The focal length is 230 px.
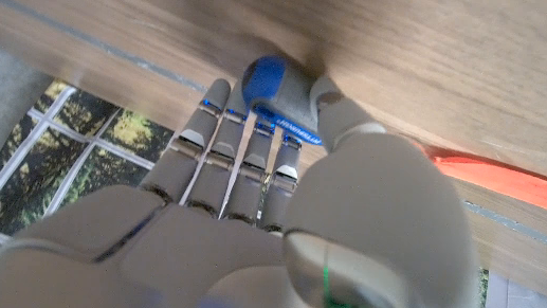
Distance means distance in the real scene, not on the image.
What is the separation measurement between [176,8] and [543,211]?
305mm

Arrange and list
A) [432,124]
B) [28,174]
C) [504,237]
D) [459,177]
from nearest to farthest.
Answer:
1. [432,124]
2. [459,177]
3. [504,237]
4. [28,174]

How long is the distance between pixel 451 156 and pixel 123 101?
0.484m

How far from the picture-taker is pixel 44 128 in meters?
0.467

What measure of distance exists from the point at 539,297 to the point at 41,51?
1019 millimetres

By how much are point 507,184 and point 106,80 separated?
0.473 meters

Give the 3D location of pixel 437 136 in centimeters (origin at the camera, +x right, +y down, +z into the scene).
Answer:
(10.8, -1.1, 15.6)

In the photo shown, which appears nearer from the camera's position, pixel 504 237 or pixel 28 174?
pixel 504 237

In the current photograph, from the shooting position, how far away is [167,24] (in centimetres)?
16.7

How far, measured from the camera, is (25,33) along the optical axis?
0.306 metres

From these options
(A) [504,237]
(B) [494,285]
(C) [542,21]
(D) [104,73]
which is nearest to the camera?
(C) [542,21]

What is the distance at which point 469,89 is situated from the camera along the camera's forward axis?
0.115 metres

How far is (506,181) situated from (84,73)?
0.515m

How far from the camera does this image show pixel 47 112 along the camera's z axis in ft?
1.547

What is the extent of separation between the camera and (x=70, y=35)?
254mm

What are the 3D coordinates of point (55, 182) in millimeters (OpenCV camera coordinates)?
(-403, 49, 433)

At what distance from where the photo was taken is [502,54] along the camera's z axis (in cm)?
9.5

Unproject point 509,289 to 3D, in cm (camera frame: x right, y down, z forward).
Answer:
(50.1, 26.6, 49.0)

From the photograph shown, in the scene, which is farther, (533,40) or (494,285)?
(494,285)

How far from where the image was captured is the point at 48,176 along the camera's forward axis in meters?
0.442

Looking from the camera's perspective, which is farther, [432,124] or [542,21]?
[432,124]

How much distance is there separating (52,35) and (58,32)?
0.091 feet

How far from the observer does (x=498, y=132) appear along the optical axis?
0.132m
